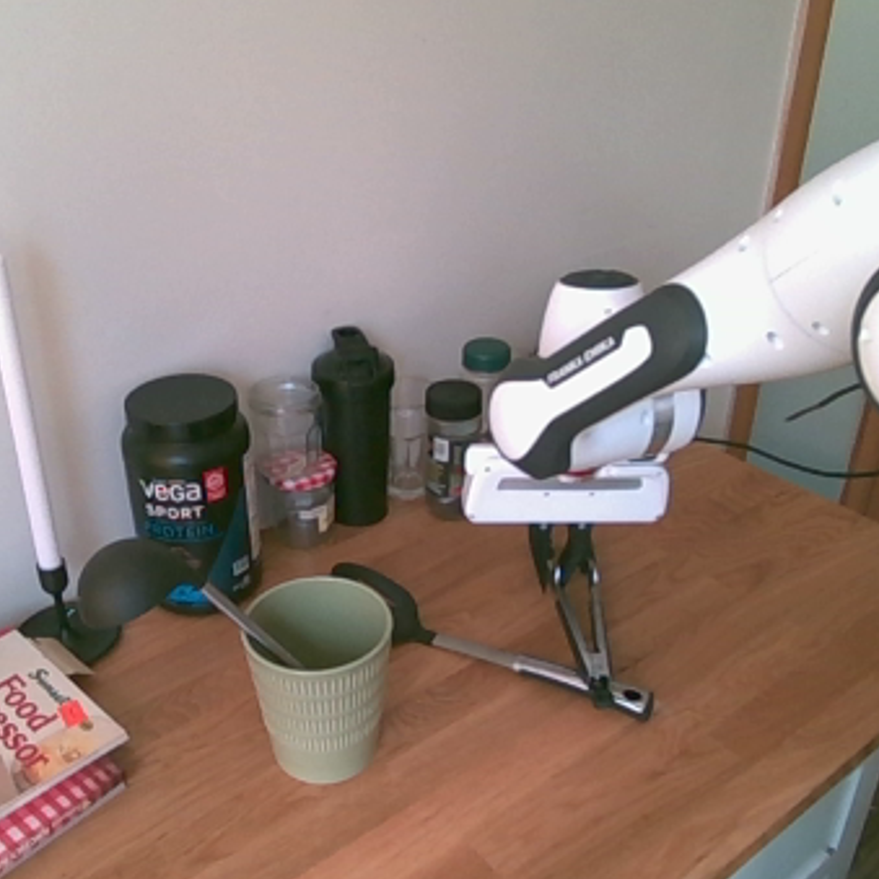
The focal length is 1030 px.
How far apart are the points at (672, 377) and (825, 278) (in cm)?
12.3
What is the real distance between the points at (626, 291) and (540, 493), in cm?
22.1
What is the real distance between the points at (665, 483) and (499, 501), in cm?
15.8
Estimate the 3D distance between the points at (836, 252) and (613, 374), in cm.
17.9
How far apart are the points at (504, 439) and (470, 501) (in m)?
0.18
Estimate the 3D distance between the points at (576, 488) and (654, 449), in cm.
16.2
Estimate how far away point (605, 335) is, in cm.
70.4
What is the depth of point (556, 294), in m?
0.89
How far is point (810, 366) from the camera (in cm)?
62.9
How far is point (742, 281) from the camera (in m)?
0.62
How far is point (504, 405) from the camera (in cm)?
81.5
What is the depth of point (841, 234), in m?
0.55
